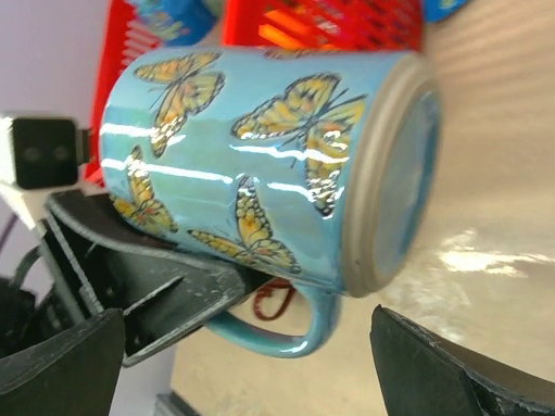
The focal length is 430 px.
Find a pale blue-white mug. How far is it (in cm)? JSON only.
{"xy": [282, 162], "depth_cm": 12.2}
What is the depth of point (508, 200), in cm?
34.7
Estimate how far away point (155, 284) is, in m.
0.209
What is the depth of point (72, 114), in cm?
74.0
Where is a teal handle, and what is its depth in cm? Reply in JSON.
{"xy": [264, 341], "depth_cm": 18.8}
